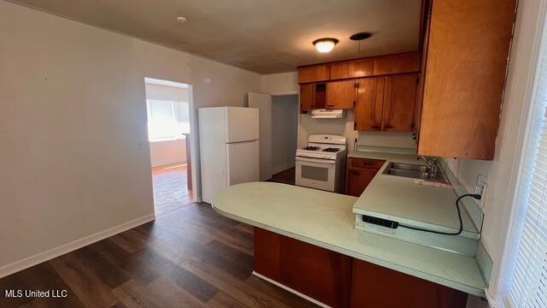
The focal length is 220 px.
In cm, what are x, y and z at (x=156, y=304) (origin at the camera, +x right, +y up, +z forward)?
(-91, -117, 175)

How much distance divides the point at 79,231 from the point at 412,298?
317 cm

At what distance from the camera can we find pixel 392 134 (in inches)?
152

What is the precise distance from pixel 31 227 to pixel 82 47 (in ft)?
6.12

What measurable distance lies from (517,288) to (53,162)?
3.41m

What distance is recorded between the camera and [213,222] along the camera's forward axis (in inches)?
122

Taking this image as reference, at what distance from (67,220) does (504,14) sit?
12.1 ft

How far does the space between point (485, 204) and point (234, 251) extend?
84.1 inches

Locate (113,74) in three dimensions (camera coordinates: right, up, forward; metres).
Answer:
(-1.86, 0.93, 2.61)

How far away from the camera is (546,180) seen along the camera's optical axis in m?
0.66

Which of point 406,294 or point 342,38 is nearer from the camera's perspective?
point 406,294

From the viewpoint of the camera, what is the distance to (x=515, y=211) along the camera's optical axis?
2.58 ft

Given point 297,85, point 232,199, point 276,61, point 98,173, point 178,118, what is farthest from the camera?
point 178,118

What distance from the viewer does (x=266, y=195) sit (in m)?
1.93

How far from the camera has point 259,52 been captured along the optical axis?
332 centimetres

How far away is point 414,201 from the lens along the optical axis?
1.52 metres

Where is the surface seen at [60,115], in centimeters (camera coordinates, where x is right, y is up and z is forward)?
(-216, 39, 228)

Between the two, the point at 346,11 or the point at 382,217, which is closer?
the point at 382,217

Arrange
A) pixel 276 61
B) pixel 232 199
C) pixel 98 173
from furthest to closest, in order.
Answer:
pixel 276 61
pixel 98 173
pixel 232 199

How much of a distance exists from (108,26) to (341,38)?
8.71 feet

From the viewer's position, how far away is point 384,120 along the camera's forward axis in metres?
3.62

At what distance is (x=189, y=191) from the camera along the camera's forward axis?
4426 millimetres

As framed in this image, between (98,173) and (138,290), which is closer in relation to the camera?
(138,290)
